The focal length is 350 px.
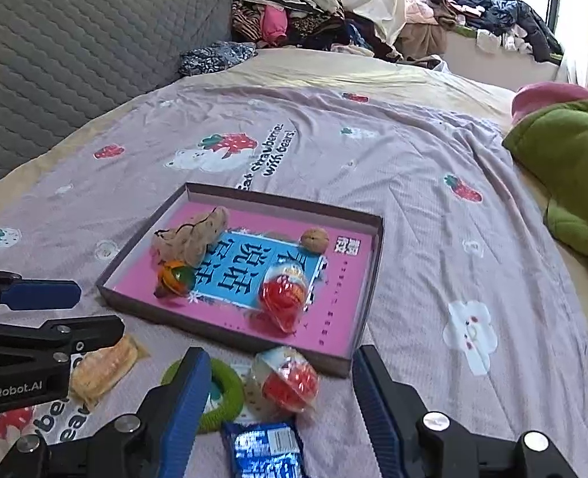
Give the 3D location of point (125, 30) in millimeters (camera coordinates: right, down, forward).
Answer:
(-564, -729, 949)

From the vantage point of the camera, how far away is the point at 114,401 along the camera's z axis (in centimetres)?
27.5

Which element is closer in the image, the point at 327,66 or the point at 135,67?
the point at 135,67

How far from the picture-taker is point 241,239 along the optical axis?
1.529 feet

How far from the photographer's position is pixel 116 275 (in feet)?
1.293

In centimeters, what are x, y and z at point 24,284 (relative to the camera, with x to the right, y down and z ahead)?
(-15.9, 2.4, 16.2)

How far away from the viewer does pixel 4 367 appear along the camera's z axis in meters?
0.087

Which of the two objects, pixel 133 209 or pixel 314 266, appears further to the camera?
pixel 133 209

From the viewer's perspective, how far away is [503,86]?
2227 mm

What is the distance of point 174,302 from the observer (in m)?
0.381

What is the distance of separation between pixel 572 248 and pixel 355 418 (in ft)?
1.639

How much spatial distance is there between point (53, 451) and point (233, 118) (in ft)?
2.593

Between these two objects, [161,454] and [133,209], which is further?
[133,209]

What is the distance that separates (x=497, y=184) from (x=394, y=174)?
0.203 m

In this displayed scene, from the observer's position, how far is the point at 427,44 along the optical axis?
219.7 cm

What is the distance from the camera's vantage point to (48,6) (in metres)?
0.640

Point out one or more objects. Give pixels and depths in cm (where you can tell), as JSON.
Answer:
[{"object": "green ring", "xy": [225, 396]}, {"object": "blue snack packet", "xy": [268, 454], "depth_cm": 23.2}, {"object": "shallow pink-lined box tray", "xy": [365, 288]}, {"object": "grey headboard", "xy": [30, 53], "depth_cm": 63.6}, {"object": "orange snack bag", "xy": [107, 368], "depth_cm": 28.3}]

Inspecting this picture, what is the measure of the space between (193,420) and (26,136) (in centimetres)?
94.5
